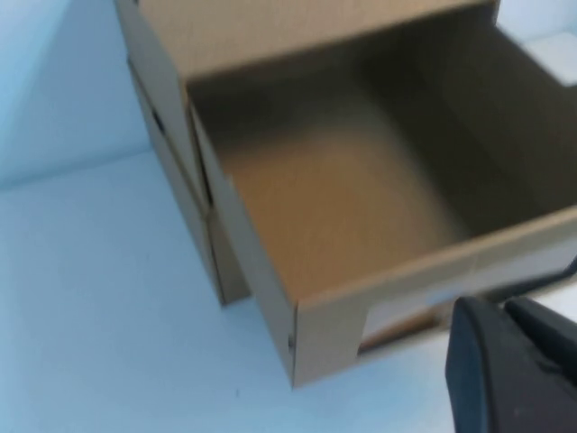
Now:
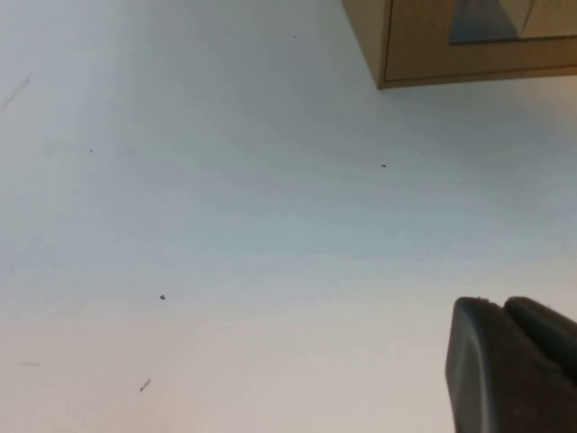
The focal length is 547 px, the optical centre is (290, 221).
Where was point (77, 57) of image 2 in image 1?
[22, 401]
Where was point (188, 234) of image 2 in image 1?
out of view
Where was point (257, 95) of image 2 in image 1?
[163, 419]
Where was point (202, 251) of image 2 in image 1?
out of view
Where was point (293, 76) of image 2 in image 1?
[183, 392]
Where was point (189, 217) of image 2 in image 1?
out of view
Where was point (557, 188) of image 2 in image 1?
out of view
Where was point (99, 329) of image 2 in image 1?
out of view
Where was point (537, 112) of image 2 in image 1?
[333, 397]
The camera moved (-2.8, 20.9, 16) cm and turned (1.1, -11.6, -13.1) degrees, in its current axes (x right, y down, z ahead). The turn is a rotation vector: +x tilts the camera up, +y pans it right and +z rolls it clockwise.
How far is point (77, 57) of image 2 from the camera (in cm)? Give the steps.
Same point in image 1: (22, 401)
Lens distortion: small
Corrected for the turn = (22, 401) rotated by (-1.1, 11.6, 13.1) degrees = (115, 349)
Disparity in y = 349 - 57 = 292 px
Pixels from centre = 349 - 221 = 128 px
Depth = (focal length * move down - pixels from centre * move ahead) / disparity = (547 * 20.9 - 128 * 16) / 292 = (11432.3 - 2048) / 292 = 9384.3 / 292 = 32.1 cm
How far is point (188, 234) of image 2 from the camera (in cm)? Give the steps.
Same point in image 1: out of view, so can't triangulate
Depth ~ 21.2 cm
